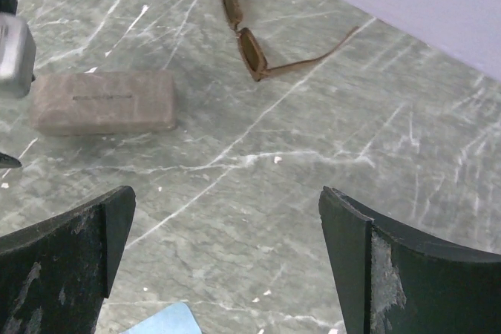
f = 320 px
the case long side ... 16.2 centimeters.
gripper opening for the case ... 7.2 centimeters.
